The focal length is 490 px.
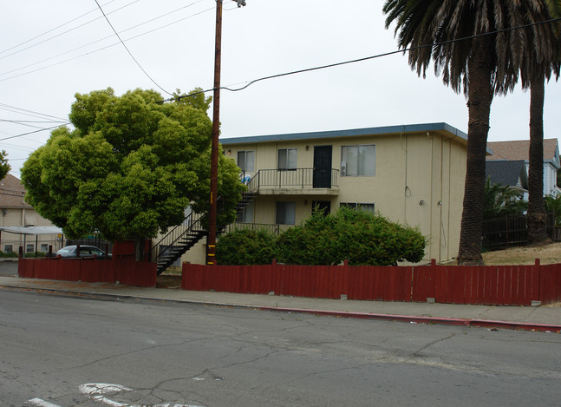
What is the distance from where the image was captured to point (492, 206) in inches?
1024

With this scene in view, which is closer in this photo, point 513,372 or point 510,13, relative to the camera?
point 513,372

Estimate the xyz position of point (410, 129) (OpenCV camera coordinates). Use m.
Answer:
(5.42, -3.07, 20.49)

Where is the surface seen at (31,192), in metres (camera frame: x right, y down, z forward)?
(-9.48, -0.43, 18.73)

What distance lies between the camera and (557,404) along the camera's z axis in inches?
213

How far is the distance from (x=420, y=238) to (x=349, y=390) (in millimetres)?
10954

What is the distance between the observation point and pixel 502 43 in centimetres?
1542

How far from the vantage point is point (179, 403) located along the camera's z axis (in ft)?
18.4

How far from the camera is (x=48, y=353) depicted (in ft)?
26.5

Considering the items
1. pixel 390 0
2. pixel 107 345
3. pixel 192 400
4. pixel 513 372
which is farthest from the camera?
pixel 390 0

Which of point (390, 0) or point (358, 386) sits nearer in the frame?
point (358, 386)

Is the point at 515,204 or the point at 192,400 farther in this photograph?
the point at 515,204

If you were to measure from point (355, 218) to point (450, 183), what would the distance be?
7610 millimetres

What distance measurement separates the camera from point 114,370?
7.00 m

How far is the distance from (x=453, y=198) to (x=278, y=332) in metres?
15.7

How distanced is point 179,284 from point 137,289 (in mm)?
1854

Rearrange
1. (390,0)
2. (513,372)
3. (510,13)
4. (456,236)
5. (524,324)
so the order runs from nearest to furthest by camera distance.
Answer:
(513,372) → (524,324) → (510,13) → (390,0) → (456,236)

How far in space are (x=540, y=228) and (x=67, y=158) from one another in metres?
19.8

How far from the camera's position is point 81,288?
1976cm

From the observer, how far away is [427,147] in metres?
20.6

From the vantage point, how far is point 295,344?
8.91m

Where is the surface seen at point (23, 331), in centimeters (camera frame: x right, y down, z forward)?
(-531, 264, 1016)

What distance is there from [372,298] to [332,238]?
305cm
